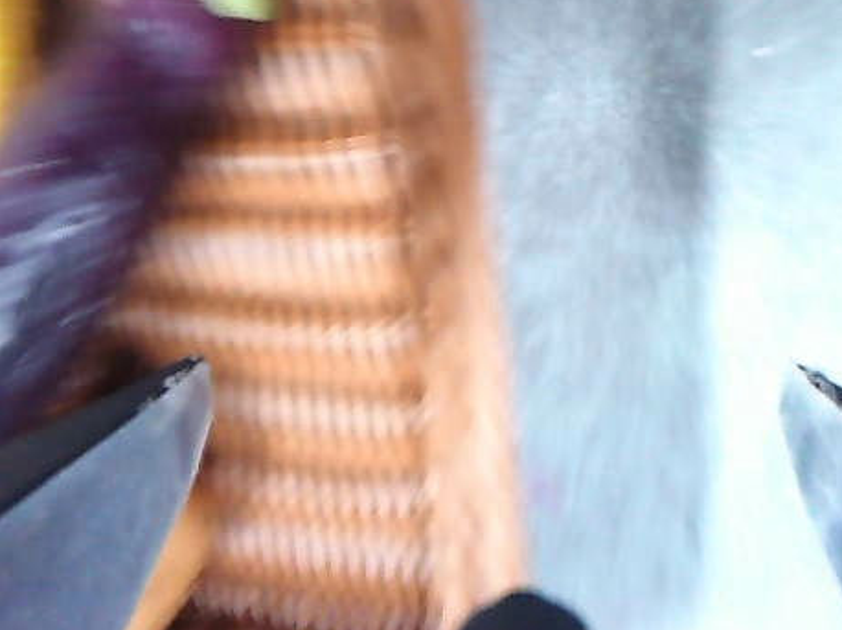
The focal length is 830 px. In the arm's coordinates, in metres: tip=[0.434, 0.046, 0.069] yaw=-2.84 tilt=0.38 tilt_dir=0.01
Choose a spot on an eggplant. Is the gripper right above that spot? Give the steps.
Eggplant: at (41, 206)
Going straight down, the gripper lands at: (595, 285)
Gap right in the picture: about -0.087 m
Gap up in the picture: about 0.023 m
Picture right, in the arm's axes = (cos(yaw), sin(yaw)) = (cos(-2.84), sin(-2.84)) = (-0.955, -0.297)
Picture up, in the arm's axes = (-sin(yaw), cos(yaw)) = (0.297, -0.955)
Move = gap right * picture right + gap up * picture up = -0.087 * (-0.955, -0.297) + 0.023 * (0.297, -0.955) = (0.090, 0.004) m
New position = tip + move = (0.434, 0.046) + (0.090, 0.004) = (0.524, 0.050) m
Length of the move = sqrt(0.090^2 + 0.004^2) = 0.090 m
Lined up (within 0.02 m)? 0.090 >= 0.02, so no
